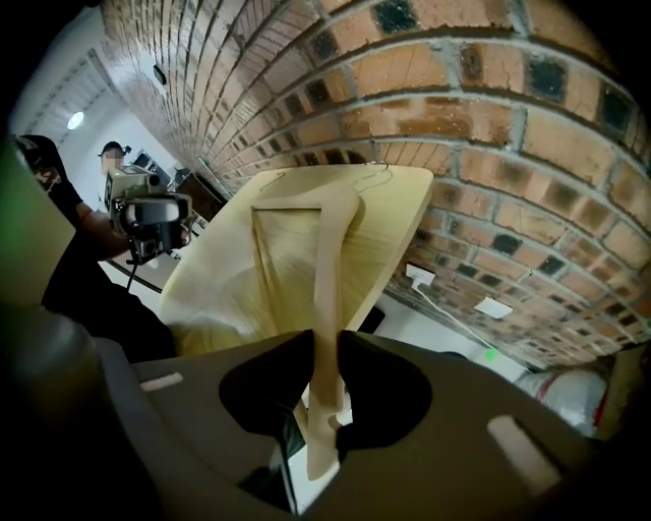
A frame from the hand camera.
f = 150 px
Looking at pixel (321,130) and pixel (433,337), the one further back is pixel (433,337).
The picture puts pixel (404,229) at a depth of 15.0 centimetres.
Taking depth into account, pixel (388,126) and pixel (433,337) are 78.7 centimetres apart.
In the real scene, pixel (448,345) and pixel (259,132) are separated by 104.6 centimetres, point to point.
From where the picture was taken, pixel (388,126) is about 16.8 centimetres away.
